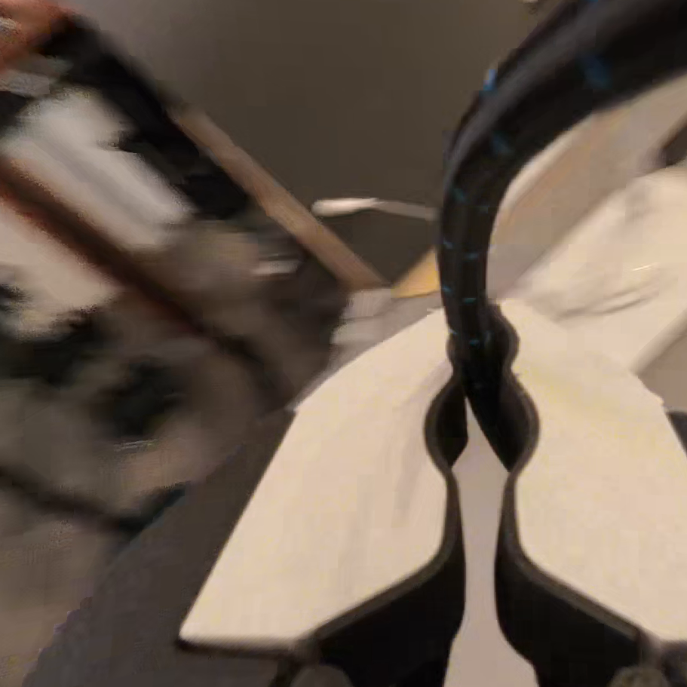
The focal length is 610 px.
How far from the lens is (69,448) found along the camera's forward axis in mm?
3007

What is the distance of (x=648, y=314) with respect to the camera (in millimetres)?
441

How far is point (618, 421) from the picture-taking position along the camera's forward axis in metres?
0.084

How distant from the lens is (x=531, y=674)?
35.1 centimetres

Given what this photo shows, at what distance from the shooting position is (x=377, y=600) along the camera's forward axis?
0.217 ft

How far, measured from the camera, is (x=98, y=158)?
12.545ft

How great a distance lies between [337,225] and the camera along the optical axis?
39.2 centimetres

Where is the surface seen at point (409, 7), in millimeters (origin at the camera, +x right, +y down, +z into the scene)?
(50, -221, 409)

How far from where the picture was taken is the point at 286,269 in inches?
104.91

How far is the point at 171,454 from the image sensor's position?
7.780 ft

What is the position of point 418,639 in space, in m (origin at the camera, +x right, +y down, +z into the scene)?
(0.009, 0.035, 0.070)

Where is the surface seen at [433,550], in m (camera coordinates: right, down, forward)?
(0.011, 0.025, 0.071)
